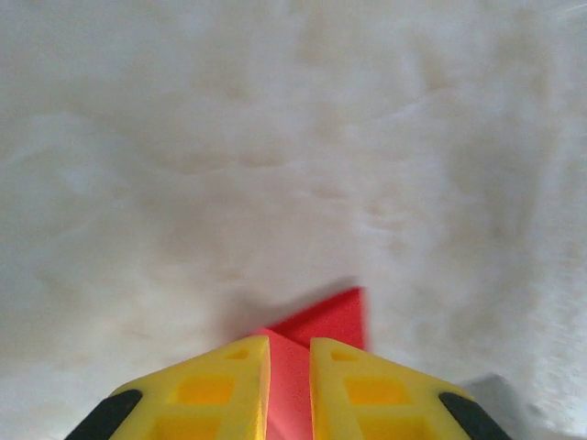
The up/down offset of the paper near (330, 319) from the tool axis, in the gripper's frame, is 4.1 cm down.
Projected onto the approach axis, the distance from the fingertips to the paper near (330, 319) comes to 6.1 cm.
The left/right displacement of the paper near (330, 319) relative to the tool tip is 1.9 cm right.
